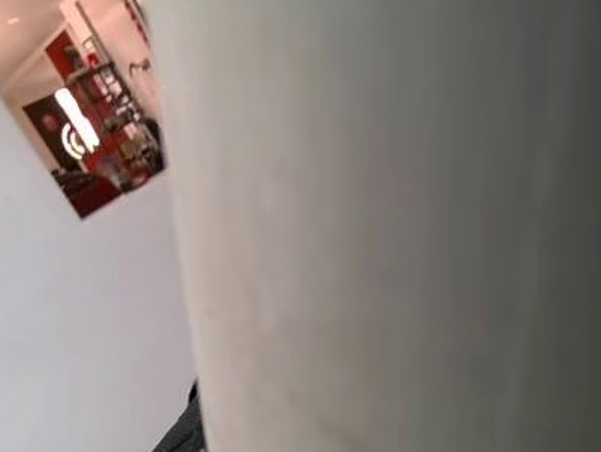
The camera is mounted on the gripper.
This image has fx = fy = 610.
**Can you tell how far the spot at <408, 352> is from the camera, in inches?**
2 inches

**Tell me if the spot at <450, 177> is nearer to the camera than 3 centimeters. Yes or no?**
No

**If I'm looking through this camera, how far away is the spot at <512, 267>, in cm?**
5 centimeters

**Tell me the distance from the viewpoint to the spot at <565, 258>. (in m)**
0.05 meters

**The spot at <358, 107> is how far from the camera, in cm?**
5 centimeters

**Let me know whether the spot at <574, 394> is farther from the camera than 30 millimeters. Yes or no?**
Yes

